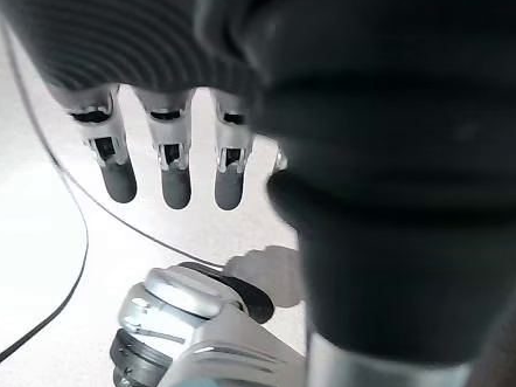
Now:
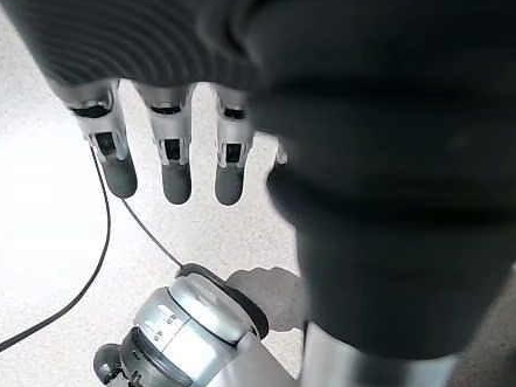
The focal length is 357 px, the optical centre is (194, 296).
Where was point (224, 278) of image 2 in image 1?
[222, 269]
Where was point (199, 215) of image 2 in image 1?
[179, 214]
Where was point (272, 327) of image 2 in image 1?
[276, 305]
